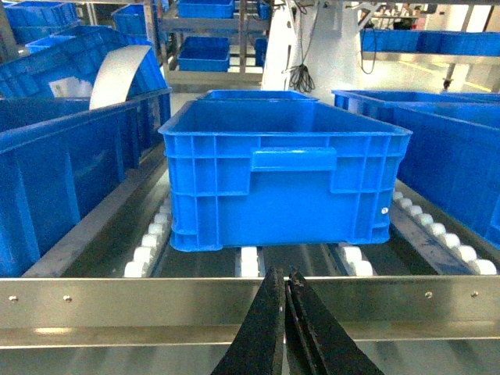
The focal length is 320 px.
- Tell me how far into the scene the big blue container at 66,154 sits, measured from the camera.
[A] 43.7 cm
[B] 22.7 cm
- A
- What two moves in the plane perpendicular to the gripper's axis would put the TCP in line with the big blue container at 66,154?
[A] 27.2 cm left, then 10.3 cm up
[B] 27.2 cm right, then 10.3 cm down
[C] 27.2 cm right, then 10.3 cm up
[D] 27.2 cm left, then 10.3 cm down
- D
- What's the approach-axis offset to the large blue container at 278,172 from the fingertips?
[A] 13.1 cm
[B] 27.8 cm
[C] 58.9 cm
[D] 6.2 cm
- B
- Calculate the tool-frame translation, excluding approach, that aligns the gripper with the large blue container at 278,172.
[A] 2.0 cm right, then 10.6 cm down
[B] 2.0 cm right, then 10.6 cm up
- A
